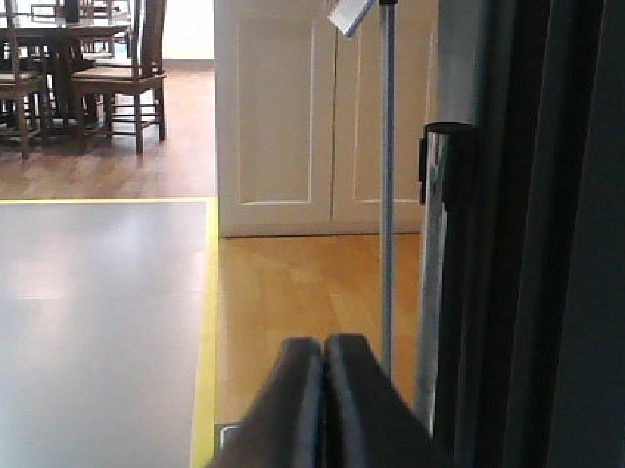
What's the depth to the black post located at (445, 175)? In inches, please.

36 inches.

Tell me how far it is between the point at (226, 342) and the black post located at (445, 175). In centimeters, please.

145 centimeters.

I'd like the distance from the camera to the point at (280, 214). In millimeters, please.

2970 millimeters.

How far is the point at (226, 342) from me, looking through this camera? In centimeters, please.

224 centimeters.

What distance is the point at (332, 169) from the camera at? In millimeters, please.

2921 millimeters.

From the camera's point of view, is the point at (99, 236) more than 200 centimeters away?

Yes.

